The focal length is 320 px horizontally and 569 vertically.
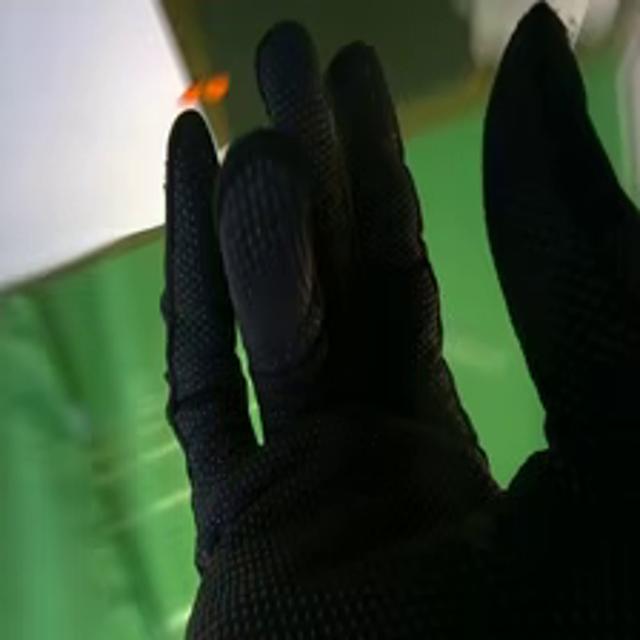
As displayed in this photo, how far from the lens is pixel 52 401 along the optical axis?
720mm

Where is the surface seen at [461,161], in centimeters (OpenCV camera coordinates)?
(36.5, -23.1, 84.9)

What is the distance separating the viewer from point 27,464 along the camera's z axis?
27.95 inches

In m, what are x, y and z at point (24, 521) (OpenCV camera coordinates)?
(-0.662, 0.255, 0.711)

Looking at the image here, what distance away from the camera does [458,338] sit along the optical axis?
0.844 meters

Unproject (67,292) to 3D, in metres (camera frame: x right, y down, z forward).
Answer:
(-0.594, -0.031, 0.742)

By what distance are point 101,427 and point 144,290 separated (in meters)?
0.209

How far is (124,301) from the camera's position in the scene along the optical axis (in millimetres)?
753

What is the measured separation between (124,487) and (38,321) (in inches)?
10.97

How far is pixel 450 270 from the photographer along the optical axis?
0.839 metres

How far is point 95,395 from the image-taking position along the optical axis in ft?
2.482

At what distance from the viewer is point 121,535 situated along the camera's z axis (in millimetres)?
769

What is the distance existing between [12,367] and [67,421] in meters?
0.121

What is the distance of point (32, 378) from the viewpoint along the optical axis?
0.707m

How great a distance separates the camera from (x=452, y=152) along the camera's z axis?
84.2cm

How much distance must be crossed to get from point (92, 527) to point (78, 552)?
4.2 centimetres

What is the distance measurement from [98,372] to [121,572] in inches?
10.87

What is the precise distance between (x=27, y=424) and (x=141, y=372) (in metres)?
0.235
